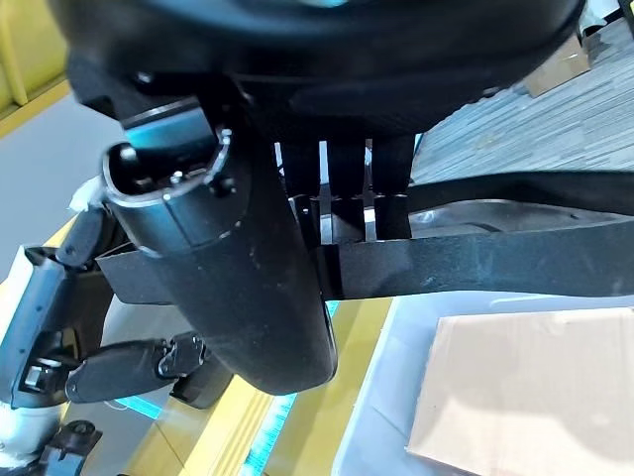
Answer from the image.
Q: Less than 0.27 metres from the camera: is that where point [518, 365] is?
a: No
b: Yes
A: a: No
Q: What's the 3D distance point [525, 201] to point [518, 234]?
a: 0.16 metres
b: 0.06 metres
c: 0.10 metres
A: b: 0.06 metres
Q: how far away is point [284, 218] from the camera in this shot
a: 0.07 metres
b: 0.03 metres
c: 0.10 metres
d: 0.05 metres
A: a: 0.07 metres
Q: Is point [518, 234] further back in the scene than point [548, 193]?
a: Yes
b: No
A: b: No
Q: Need the farther of point [284, 254] and point [525, 201] from the camera.
a: point [525, 201]
b: point [284, 254]
A: a: point [525, 201]
Q: Estimate the distance that separates point [284, 254] and point [548, 193].
a: 0.06 metres
b: 0.12 metres
c: 0.27 metres
A: b: 0.12 metres
